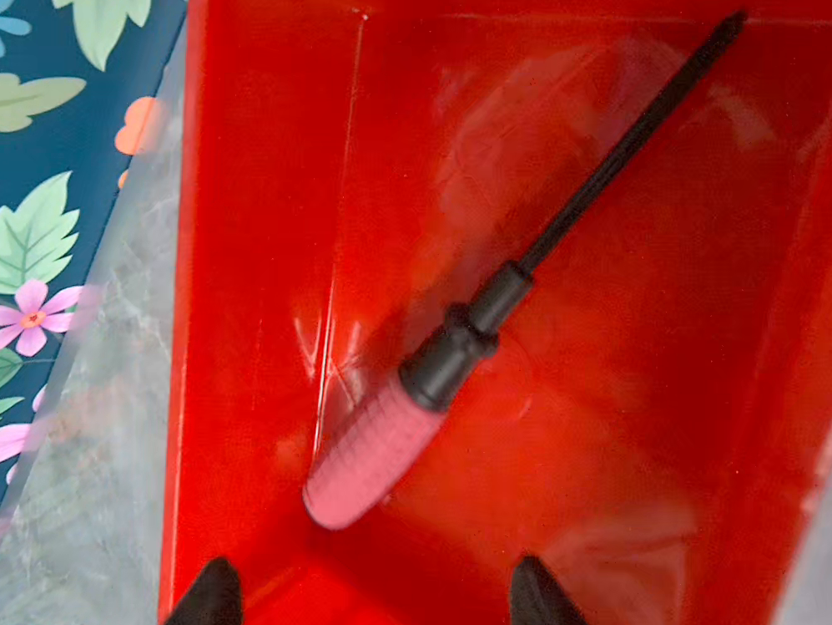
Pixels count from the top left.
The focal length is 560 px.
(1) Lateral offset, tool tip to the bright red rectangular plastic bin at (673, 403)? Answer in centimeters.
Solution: Right 7.2 cm.
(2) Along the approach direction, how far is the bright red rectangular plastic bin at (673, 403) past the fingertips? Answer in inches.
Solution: 1.6 in.
